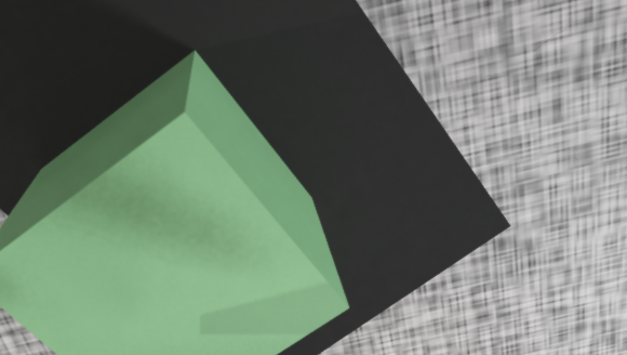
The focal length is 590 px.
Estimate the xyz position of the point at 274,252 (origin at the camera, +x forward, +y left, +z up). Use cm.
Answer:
(12.2, 0.8, -1.6)

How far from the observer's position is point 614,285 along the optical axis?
329 mm

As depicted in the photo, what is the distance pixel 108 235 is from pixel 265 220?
1.23 inches

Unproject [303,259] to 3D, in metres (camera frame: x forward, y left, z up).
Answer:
(0.123, 0.002, -0.017)

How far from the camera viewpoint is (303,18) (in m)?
0.16

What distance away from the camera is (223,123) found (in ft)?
0.43

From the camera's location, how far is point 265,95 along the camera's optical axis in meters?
0.17

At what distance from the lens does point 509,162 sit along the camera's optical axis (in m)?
0.29

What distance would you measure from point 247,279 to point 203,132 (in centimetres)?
3.3

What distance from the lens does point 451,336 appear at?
32.7cm

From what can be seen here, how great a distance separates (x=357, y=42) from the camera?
164mm

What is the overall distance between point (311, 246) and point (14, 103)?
0.09 metres

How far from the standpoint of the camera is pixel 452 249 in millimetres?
196

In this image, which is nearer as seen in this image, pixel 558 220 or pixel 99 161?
pixel 99 161
